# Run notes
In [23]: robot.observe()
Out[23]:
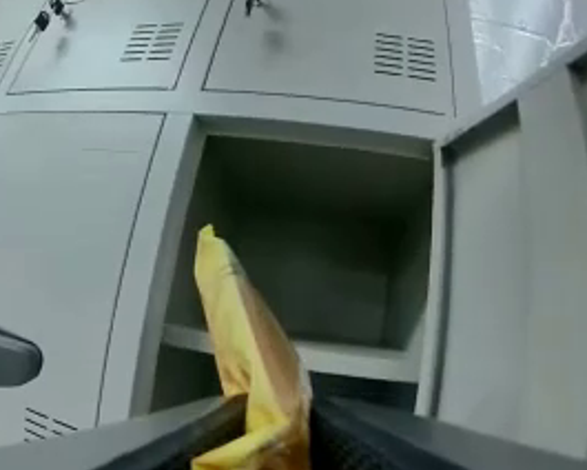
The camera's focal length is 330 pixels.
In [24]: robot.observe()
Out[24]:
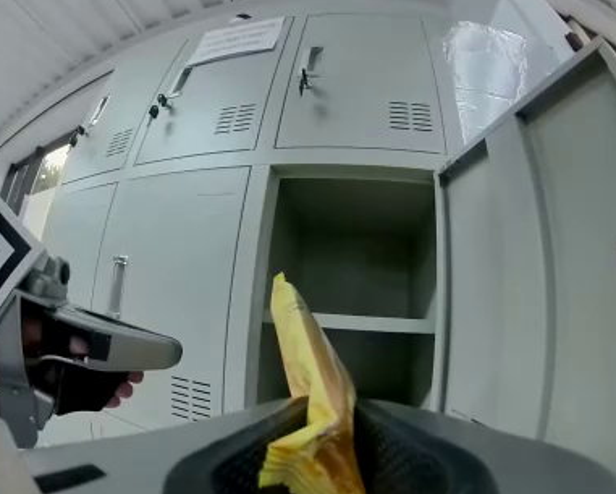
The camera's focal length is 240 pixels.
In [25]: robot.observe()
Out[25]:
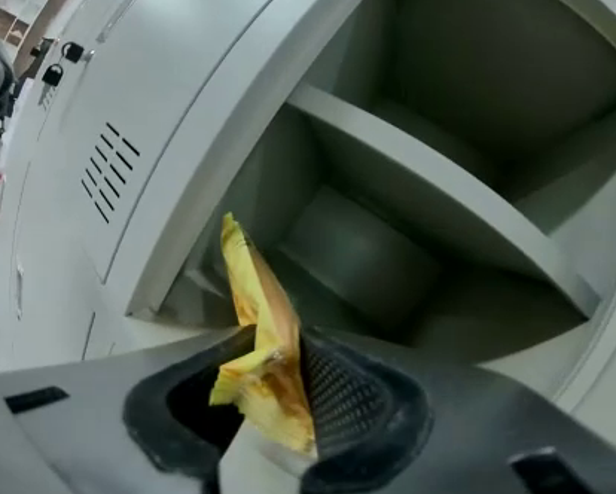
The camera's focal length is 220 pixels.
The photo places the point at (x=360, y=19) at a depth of 163 millimetres.
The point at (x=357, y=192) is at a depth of 463 millimetres.
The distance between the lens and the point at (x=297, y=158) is 277 millimetres.
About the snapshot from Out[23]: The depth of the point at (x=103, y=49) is 343 millimetres.
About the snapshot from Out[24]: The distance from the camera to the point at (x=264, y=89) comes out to 408 millimetres.
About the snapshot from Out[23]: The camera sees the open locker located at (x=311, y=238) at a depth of 688 millimetres.
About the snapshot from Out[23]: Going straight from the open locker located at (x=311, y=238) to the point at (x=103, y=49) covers 495 millimetres.
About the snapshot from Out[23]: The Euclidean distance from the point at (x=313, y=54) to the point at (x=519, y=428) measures 363 millimetres.
